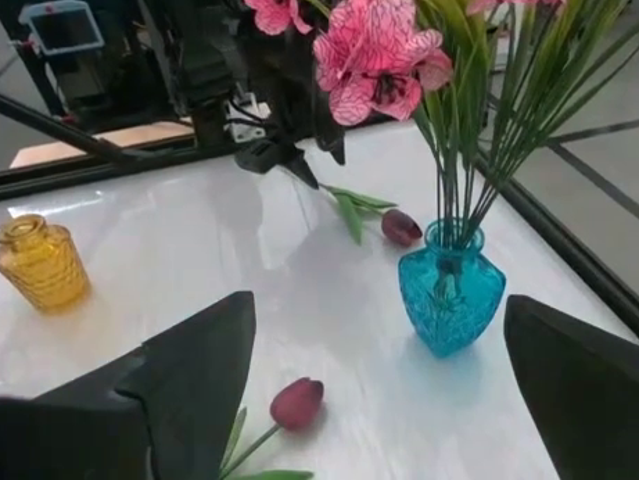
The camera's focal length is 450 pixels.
With the gripper opened to 8 inches, will the blue vase fit between the fingers? Yes or no?
Yes.
